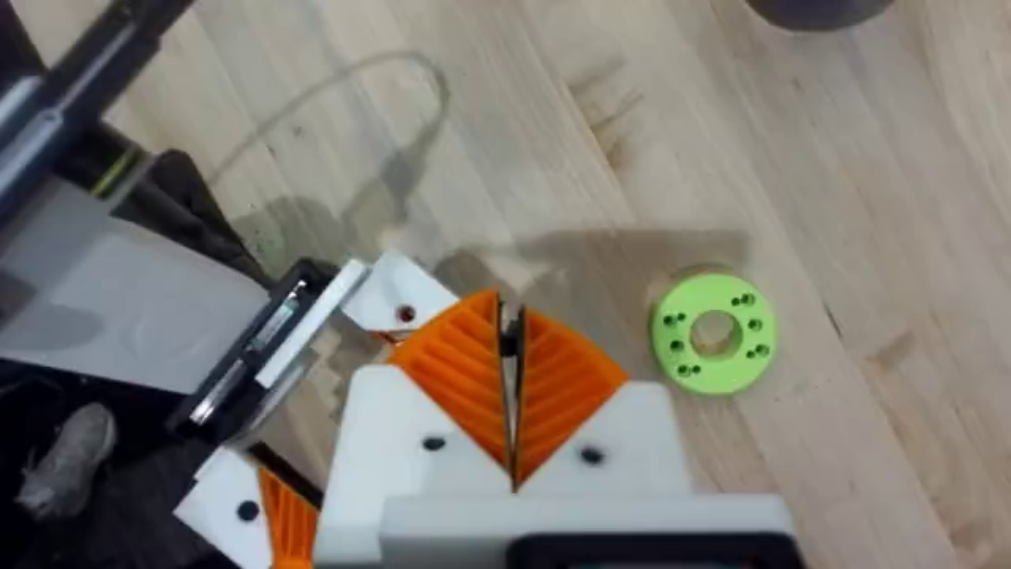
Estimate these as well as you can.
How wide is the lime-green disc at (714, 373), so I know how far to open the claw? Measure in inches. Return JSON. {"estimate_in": 3.4}
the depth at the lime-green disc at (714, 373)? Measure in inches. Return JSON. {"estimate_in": 16.5}
